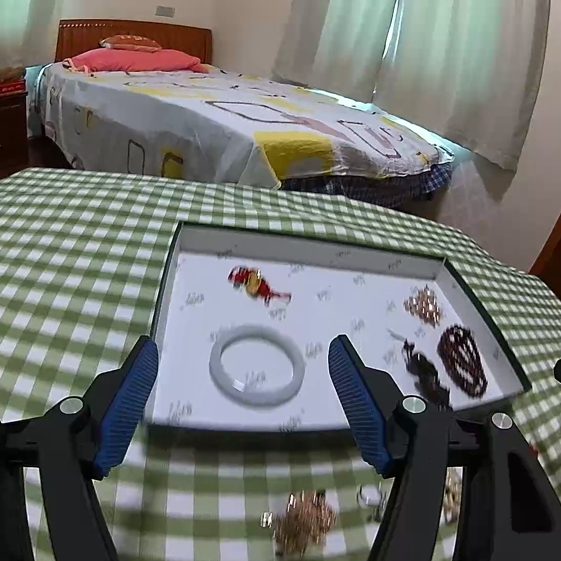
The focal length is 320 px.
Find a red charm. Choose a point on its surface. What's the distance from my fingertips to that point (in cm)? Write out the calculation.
Where the fingertips would meet: at (243, 345), depth ≈ 13.1 cm
Red charm: at (245, 276), depth ≈ 30.5 cm
Forward = object depth − fingertip depth = 30.5 − 13.1 = 17.4 cm
Right of the fingertips ≈ 0.1 cm
Down from the fingertips ≈ -2.1 cm
Total distance = √(forward² + right² + down²) = √(17.4² + 0.1² + (-2.1)²) = 17.5 cm
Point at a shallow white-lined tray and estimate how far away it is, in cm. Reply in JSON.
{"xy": [352, 292], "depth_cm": 32.0}
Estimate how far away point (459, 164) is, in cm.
138.5
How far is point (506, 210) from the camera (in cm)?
125.8
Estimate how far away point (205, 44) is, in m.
2.369
